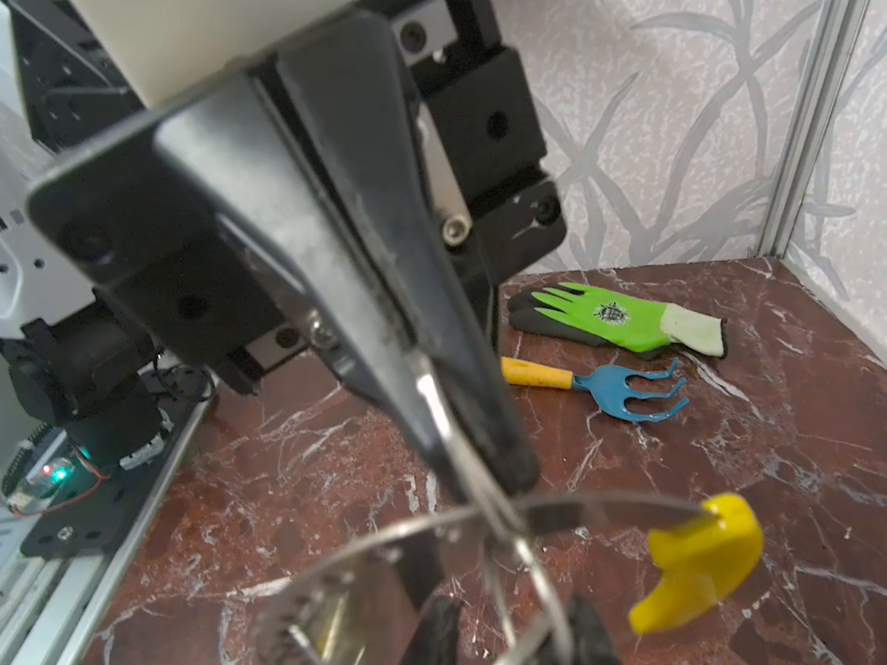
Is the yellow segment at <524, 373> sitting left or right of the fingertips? right
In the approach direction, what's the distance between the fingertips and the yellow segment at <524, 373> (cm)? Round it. 37
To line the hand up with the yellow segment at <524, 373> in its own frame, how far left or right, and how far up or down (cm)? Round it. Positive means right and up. (3, -18)
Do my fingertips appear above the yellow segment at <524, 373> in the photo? no
